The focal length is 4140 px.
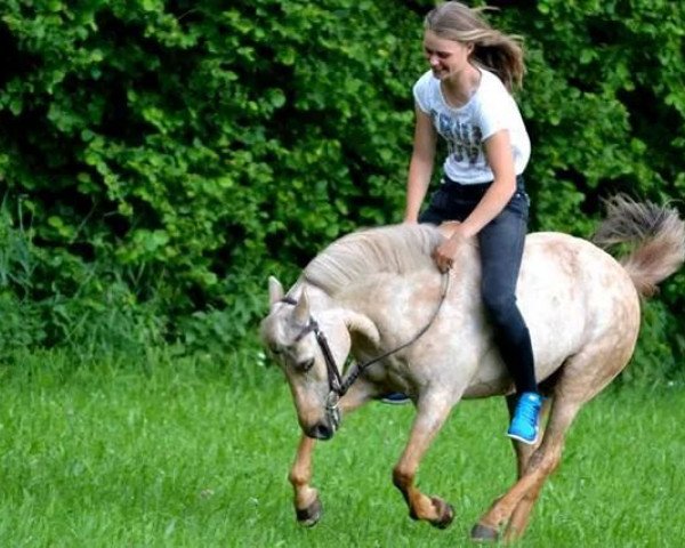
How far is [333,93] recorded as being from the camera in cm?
2699

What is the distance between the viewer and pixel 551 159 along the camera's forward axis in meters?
28.3

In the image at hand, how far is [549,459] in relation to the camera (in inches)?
721

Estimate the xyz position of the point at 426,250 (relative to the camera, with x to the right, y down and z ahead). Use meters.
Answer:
(0.35, -0.10, 17.06)

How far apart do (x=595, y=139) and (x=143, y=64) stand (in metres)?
3.62

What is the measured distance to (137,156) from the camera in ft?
85.8

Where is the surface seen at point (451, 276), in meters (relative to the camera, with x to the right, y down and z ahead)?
(0.45, 0.01, 17.24)

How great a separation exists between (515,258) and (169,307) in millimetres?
9895

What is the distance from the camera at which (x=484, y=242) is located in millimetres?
17379

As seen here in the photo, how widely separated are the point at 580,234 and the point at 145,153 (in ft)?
12.1

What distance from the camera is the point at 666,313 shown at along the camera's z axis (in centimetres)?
2944

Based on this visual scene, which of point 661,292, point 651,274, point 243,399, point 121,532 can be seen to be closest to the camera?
point 121,532

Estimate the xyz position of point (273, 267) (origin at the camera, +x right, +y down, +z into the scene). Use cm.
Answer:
(-46, -4, 2737)

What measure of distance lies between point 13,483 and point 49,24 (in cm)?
736

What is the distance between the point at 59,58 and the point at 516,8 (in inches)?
167

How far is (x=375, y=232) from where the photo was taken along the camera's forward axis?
55.6ft

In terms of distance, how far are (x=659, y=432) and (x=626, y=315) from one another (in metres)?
6.60

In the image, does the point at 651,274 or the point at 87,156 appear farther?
the point at 87,156

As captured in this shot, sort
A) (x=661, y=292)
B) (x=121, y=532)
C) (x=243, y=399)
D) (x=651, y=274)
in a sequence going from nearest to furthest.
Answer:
(x=121, y=532), (x=651, y=274), (x=243, y=399), (x=661, y=292)

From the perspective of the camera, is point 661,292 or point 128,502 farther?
point 661,292

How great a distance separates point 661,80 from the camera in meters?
28.8

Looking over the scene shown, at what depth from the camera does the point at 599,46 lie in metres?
28.9

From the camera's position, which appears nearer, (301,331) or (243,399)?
(301,331)
